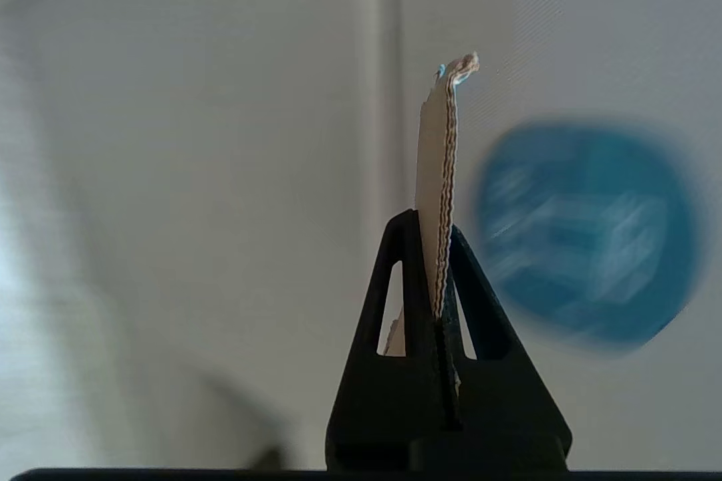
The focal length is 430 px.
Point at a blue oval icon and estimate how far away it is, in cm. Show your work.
Position in the image: (587, 234)
Edges: (477, 190), (696, 268)
Size in the image = √((696 − 477)² + (268 − 190)²) = 232 px
Physical size ≈ 9.2 cm
Distance = focal length × physical size ÷ size in the image = 430 × 9.2 ÷ 232 = 17.1 cm
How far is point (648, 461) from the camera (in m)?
0.199
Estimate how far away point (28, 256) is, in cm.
58.7
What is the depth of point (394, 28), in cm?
20.8
